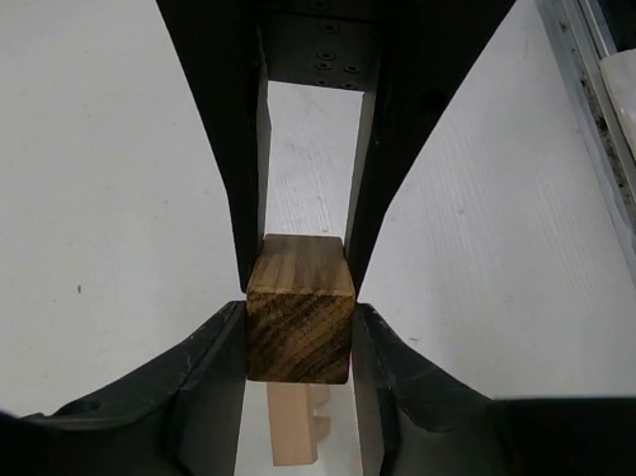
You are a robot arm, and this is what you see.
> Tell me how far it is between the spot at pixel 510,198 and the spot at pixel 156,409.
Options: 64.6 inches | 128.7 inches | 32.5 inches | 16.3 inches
16.3 inches
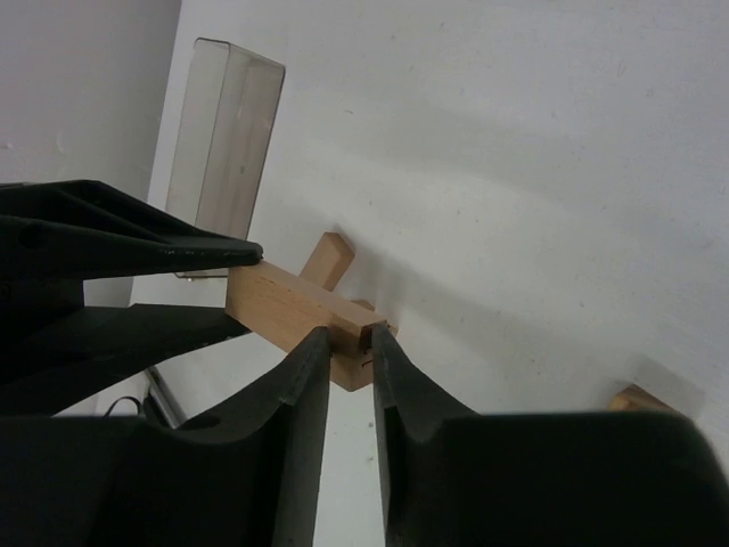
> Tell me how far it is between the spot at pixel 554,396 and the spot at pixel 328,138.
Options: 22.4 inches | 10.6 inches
10.6 inches
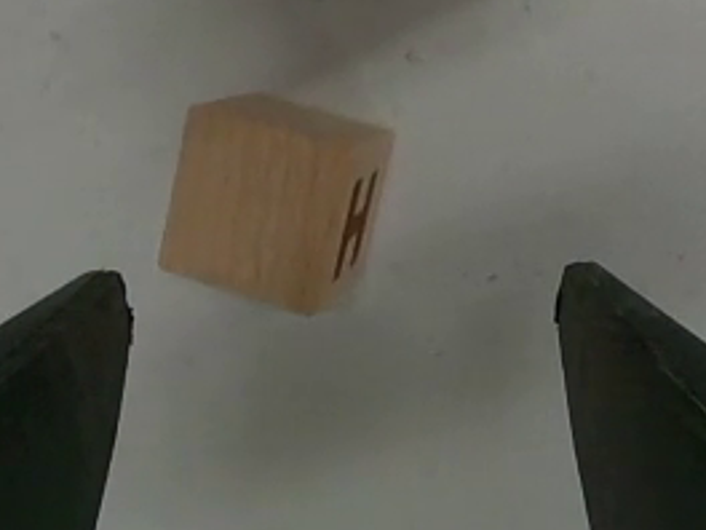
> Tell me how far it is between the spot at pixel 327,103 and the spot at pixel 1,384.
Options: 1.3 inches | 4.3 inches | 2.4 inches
4.3 inches
